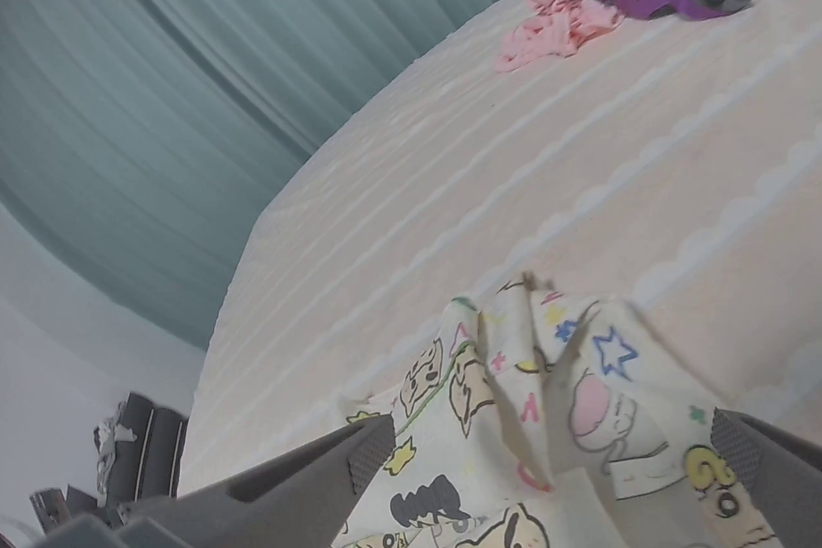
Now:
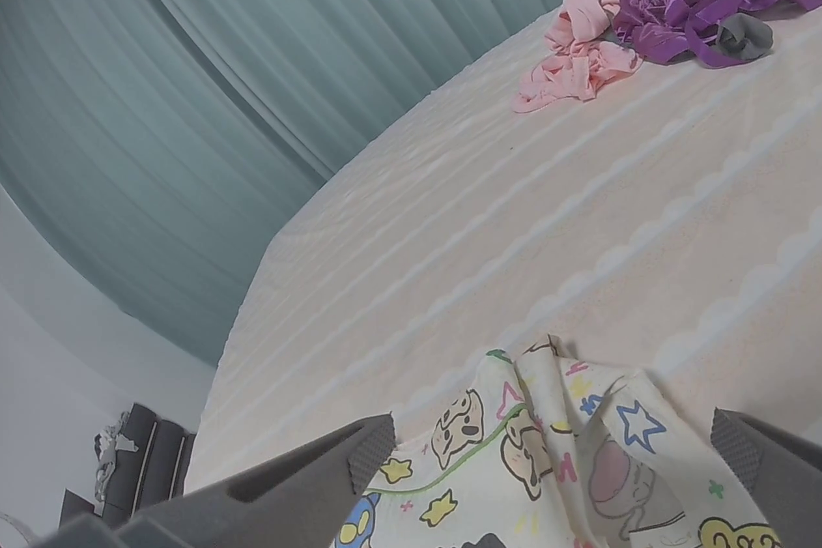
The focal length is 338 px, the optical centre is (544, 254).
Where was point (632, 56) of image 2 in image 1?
[613, 12]
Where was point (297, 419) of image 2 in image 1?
[284, 384]
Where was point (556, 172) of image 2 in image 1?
[537, 123]
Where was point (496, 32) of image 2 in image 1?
[479, 1]
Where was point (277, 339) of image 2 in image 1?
[265, 311]
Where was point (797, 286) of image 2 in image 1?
[776, 215]
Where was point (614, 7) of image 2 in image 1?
out of view
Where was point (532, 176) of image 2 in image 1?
[513, 129]
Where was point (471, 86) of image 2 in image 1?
[454, 53]
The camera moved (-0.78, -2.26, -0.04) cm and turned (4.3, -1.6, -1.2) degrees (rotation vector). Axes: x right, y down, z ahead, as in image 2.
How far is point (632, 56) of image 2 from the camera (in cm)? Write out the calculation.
Match in image 1: (613, 12)
Lens distortion: too large to triangulate
Estimated depth ≈ 39.2 cm
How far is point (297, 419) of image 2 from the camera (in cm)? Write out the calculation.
Match in image 1: (284, 384)
Lens distortion: too large to triangulate
Estimated depth ≈ 29.5 cm
